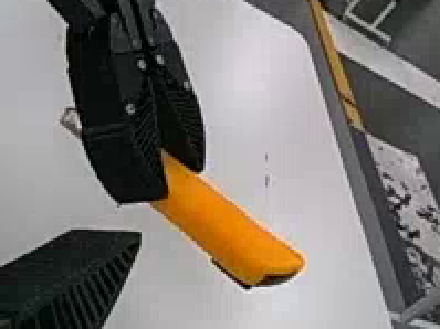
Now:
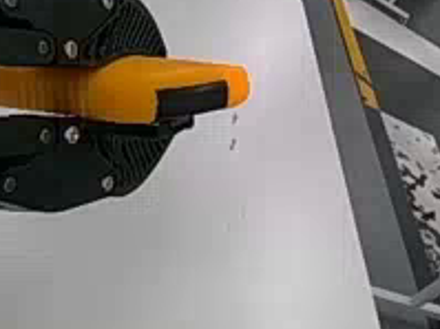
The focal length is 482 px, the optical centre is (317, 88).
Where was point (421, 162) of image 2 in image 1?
[405, 182]
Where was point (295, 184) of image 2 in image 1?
[316, 216]
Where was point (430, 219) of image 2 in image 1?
[414, 238]
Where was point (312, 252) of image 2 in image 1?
[335, 275]
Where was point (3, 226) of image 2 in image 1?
hidden
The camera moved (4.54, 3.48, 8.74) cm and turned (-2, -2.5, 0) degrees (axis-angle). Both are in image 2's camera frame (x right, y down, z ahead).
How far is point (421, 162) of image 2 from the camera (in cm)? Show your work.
Same point in image 1: (405, 182)
Lens distortion: small
With the camera's turn undone = (405, 182) rotated by (2, 2.5, 0) degrees = (426, 165)
Shift in x = 426 − 421 = 5 px, too small to triangulate
Depth ≈ 233.6 cm
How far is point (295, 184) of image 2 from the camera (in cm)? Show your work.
Same point in image 1: (316, 216)
Lens distortion: small
With the camera's turn undone = (316, 216) rotated by (2, 2.5, 0) degrees = (337, 198)
Shift in x = 337 − 295 = 42 px
Pixels from centre = 337 − 317 = 20 px
Depth = (focal length × move right − pixels from centre × move ahead) / shift = (482 × 4.54 − 20 × 8.74) / 42 = (2188.28 − 174.8) / 42 = 2013.48 / 42 = 47.9 cm
